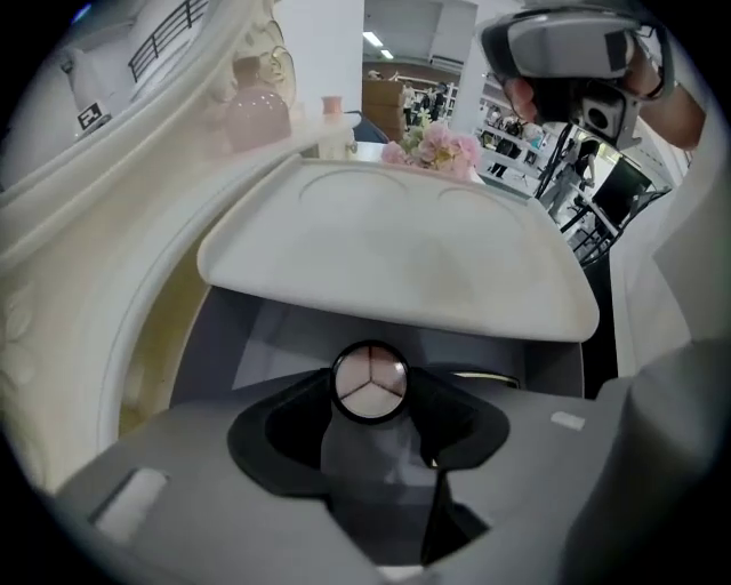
Input: What's nearer the camera in this picture, point (299, 333) or point (480, 273)?
Output: That would be point (480, 273).
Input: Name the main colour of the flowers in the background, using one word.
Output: Pink
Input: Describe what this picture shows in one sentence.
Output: A gripper with dark fingers holds a round three-section makeup palette over an open drawer beneath a white tabletop, with flowers, vases and people in a bright room behind.
Input: What distance separates the round compact at (370, 383) from point (480, 273)? [centimeters]
Output: Estimated: 8.6cm.
Input: Which one is more in the foreground, point (299, 207) or point (297, 263)?
Output: Point (297, 263), it seems.
